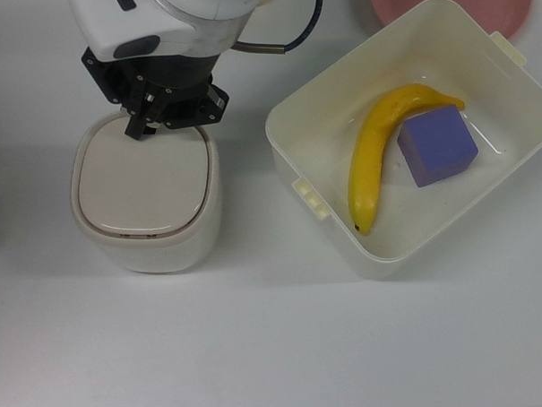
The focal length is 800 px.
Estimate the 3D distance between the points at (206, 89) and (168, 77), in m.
0.055
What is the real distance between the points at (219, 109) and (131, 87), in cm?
7.5
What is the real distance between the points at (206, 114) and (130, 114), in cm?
7.5
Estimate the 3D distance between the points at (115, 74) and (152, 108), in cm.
4.3
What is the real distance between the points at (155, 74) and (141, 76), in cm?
1.5
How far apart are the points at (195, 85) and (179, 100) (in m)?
0.048
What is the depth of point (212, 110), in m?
0.670
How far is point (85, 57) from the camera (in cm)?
65.3
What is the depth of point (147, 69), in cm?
60.3
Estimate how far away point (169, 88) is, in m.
0.615
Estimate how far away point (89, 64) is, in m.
0.655
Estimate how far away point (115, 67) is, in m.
0.679
